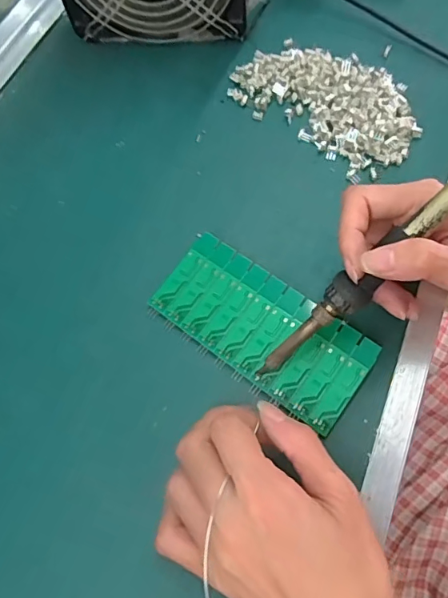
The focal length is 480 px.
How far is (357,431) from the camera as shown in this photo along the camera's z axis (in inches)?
11.19

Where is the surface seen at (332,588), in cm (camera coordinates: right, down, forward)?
(4.6, 12.0, 20.6)

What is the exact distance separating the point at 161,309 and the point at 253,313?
0.060 m

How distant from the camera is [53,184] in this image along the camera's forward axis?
365mm

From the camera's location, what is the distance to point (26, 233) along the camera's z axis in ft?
1.173

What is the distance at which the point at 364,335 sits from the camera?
29.2cm

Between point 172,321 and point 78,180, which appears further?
point 78,180

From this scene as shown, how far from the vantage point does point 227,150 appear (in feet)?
1.211

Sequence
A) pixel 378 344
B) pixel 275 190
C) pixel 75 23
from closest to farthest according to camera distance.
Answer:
1. pixel 378 344
2. pixel 275 190
3. pixel 75 23

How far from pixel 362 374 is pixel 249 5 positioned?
1.028ft

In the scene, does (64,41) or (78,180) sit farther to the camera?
(64,41)

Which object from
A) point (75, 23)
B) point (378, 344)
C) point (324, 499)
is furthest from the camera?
point (75, 23)

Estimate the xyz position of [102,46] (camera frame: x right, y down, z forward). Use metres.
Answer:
(-0.107, -0.223, 0.410)

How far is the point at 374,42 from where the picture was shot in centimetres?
39.9

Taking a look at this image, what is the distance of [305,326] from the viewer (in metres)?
0.272

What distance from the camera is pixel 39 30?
40.2cm

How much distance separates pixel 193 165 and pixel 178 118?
4.6 cm

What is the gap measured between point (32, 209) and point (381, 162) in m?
0.265

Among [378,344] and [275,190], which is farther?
[275,190]

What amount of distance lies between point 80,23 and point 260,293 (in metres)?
0.291

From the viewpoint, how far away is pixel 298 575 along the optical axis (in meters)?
0.209

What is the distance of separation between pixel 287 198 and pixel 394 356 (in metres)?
0.140

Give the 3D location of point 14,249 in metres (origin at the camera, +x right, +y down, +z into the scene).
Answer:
(-0.153, -0.038, 0.354)
